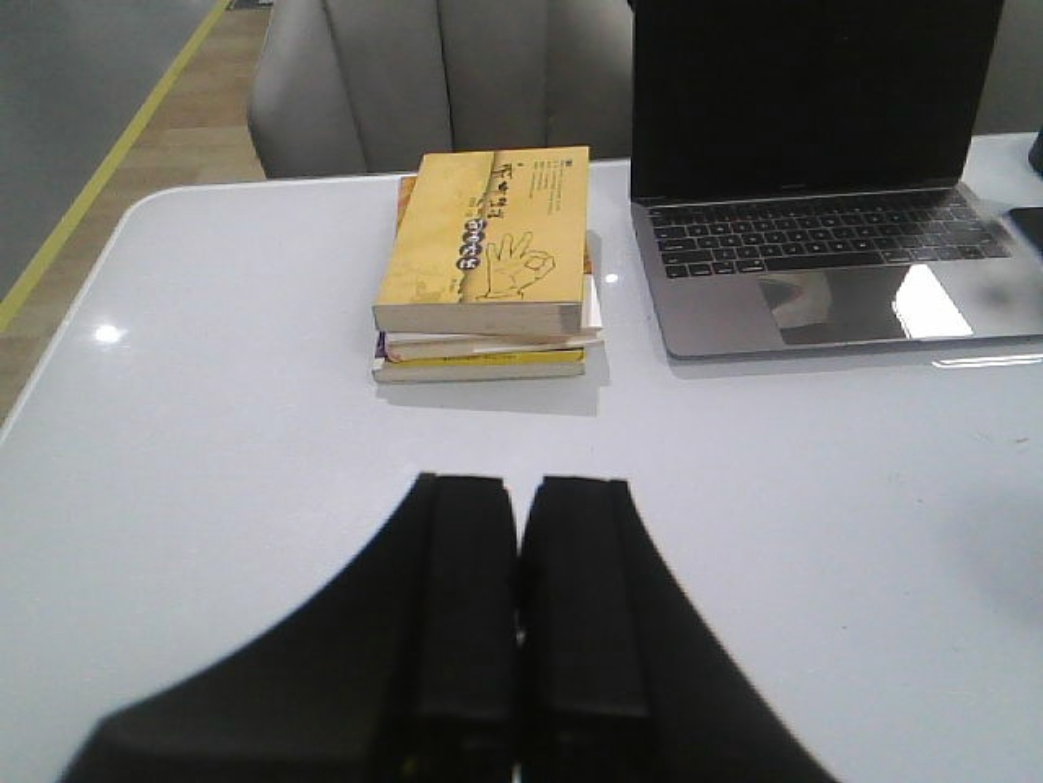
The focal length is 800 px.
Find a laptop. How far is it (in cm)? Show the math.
Position in the image: (805, 216)
Edges: (631, 181), (963, 161)
Span in the image = √((963 - 631)² + (181 - 161)²) = 333 px
Real span ≈ 29.7 cm
Depth = focal length × real span / span in the image = 800 × 29.7 / 333 = 71.4 cm
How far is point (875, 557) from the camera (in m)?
0.46
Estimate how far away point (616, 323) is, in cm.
62.1
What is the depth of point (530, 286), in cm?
55.2
